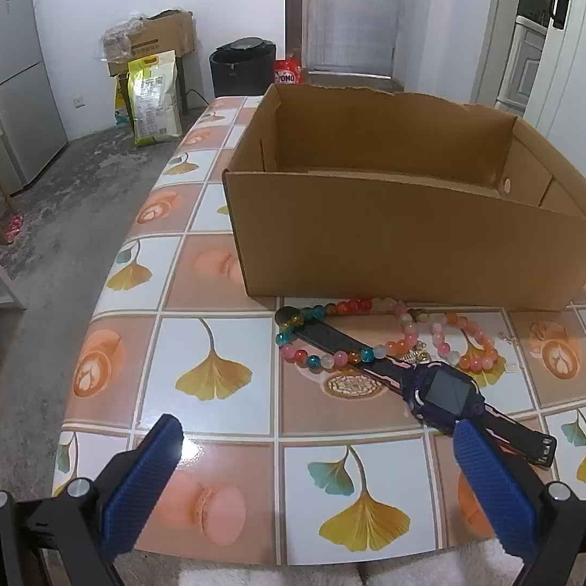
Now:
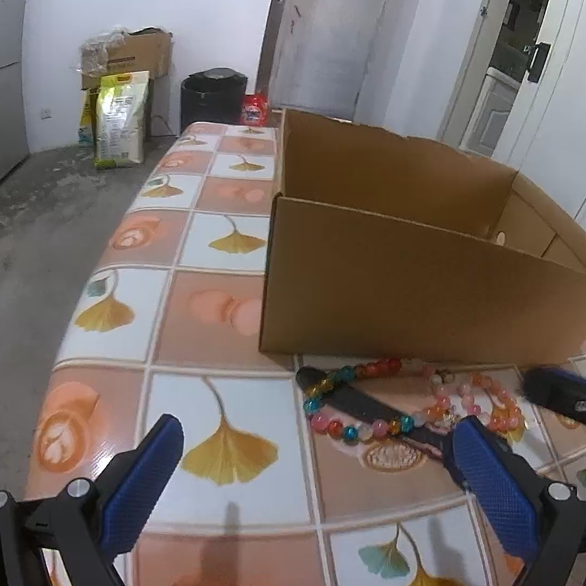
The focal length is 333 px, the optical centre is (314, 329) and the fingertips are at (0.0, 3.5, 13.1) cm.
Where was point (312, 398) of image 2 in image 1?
[283, 331]
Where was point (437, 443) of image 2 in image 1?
[397, 376]
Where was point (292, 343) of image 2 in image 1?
[274, 288]
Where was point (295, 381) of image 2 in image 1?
[274, 318]
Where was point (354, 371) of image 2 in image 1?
[326, 309]
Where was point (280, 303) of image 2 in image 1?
[251, 255]
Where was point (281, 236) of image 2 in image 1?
[238, 205]
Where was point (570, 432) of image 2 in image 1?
[561, 382]
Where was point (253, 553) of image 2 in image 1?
[219, 456]
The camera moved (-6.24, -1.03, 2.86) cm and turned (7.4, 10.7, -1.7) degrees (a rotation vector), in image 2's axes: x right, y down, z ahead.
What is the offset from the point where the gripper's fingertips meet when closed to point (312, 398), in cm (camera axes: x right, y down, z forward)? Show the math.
In image 1: (283, 331)
Lens distortion: small
Without the rotation = (283, 331) rotated by (-7.4, -10.7, 1.7) degrees = (217, 373)
Parallax in x = 217 - 312 = -95 px
Pixels from centre = 217 - 314 = -97 px
Depth = (focal length * move right - pixels from centre * move ahead) / parallax = (333 * (-6.24) - (-97) * 2.86) / (-95) = (-2077.92 - (-277.42)) / (-95) = -1800.5 / (-95) = 19.0 cm
Right of the camera = (x - centre x) * depth / focal length = (312 - 314) * 19.0 / 333 = -0.1 cm
Down from the camera = (y - centre y) * depth / focal length = (398 - 329) * 19.0 / 333 = 3.9 cm
Offset = (right, down, depth) - fingertips = (-0.1, 3.9, 19.0) - (0.0, 3.5, 13.1) = (-0.1, 0.4, 5.9) cm
If I closed now, would that point be between the fingertips? no
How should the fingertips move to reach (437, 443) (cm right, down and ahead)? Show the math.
In image 1: (397, 376)
Lens distortion: too large to triangulate
Estimated depth: about 18.6 cm
Right of the camera: about 7.6 cm
Down from the camera: about 7.0 cm
Offset = (right, down, depth) - fingertips = (7.6, 7.0, 18.6) - (0.0, 3.5, 13.1) = (7.6, 3.5, 5.5) cm
If I closed now, would that point be between the fingertips? no
